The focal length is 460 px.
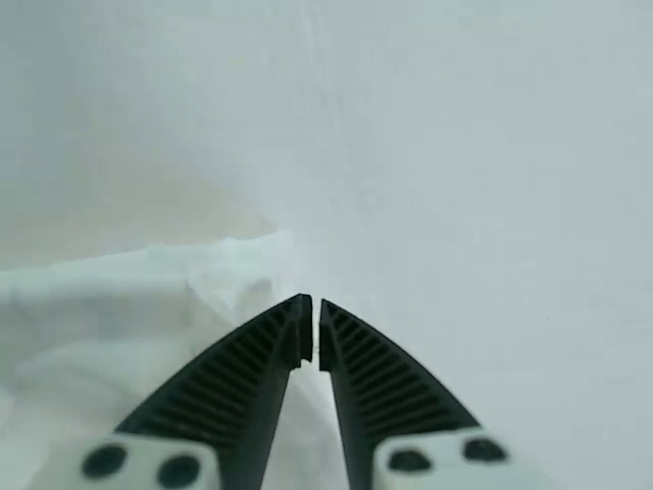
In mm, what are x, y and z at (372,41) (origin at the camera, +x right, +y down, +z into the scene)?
(12, -71, 160)

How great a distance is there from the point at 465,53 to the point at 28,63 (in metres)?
0.16

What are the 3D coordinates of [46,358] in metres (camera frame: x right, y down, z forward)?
(-0.114, 0.045, 0.181)

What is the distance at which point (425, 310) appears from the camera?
176 millimetres

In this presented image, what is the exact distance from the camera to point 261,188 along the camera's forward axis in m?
0.17

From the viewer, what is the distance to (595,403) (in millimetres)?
180

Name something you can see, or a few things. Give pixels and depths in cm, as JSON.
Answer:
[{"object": "white shirt", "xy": [93, 327], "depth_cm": 17.9}]

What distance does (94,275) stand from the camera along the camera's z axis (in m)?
0.18

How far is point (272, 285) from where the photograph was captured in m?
0.18

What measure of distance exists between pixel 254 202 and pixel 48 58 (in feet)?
0.29

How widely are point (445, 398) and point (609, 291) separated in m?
0.11

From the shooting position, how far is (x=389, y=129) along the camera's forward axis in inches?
6.50

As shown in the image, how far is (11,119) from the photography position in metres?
0.17

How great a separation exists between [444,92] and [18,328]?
0.607 feet

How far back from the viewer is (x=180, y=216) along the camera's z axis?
17.4 cm
